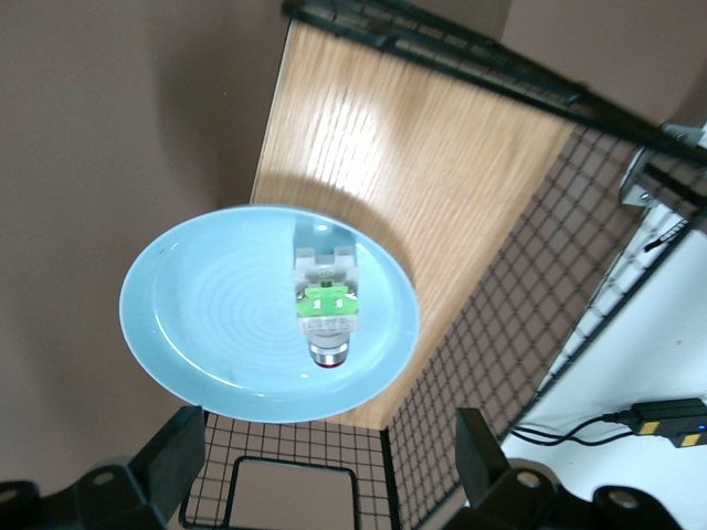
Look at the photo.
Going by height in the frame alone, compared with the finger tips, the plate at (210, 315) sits higher.
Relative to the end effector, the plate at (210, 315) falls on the left.
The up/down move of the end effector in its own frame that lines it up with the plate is 2.2 centimeters up.
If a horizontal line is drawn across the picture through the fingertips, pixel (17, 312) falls above it.
